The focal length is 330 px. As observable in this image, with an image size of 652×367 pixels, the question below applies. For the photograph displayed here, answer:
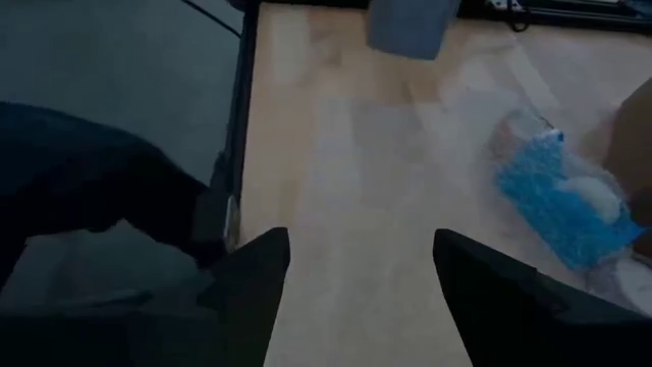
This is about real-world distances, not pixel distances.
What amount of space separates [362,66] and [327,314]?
1.106ft

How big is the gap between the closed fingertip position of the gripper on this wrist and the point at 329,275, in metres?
0.173

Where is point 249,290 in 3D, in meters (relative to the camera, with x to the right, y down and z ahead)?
(-0.016, 0.022, 0.068)

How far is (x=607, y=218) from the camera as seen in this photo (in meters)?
0.279

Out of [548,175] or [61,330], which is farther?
[548,175]

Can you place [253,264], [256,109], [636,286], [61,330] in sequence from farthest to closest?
1. [256,109]
2. [636,286]
3. [253,264]
4. [61,330]

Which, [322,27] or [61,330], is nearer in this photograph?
[61,330]

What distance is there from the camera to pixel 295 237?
290 millimetres

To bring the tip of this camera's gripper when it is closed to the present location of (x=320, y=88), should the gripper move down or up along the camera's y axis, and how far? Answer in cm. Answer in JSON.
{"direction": "up", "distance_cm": 14.1}

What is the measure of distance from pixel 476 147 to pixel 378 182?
14.1 cm

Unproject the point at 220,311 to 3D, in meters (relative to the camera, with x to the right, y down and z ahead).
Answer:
(-0.018, 0.022, 0.056)

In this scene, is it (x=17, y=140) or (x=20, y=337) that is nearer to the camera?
(x=20, y=337)

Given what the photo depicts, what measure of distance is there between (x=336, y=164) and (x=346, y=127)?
0.058 metres

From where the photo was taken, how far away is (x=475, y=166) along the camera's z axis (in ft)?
1.213

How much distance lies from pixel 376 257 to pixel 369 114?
186 mm

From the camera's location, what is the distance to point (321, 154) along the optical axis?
0.353 meters

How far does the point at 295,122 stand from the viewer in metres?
0.377

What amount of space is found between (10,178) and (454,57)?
63.8 centimetres

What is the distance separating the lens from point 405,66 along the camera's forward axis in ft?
1.547

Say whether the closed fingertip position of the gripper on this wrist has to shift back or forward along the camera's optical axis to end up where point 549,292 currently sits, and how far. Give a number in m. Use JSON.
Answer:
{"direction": "back", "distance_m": 0.046}

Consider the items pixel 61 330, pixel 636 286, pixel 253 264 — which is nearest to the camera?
pixel 61 330

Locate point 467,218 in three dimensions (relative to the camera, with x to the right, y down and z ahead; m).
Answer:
(0.138, 0.033, 0.326)

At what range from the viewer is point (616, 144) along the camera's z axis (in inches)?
15.64

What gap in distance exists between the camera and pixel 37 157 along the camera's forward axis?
1.463 feet

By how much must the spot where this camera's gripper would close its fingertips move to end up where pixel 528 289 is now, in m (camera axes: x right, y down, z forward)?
(0.029, 0.002, -0.045)

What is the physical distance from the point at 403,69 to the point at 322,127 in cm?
17.5

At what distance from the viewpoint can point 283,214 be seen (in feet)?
0.994
